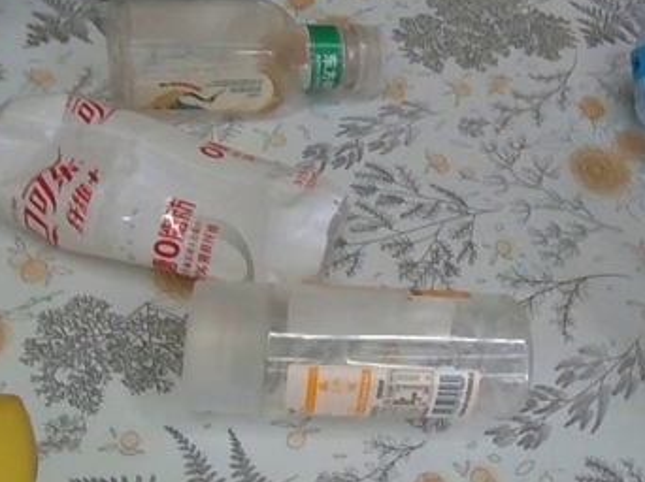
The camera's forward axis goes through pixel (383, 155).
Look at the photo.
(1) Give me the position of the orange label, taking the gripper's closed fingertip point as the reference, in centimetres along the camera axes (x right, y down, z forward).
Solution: (-0.3, 6.6, 22.0)
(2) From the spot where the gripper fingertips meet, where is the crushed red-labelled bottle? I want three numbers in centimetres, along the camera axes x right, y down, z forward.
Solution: (-12.3, -1.3, 26.1)
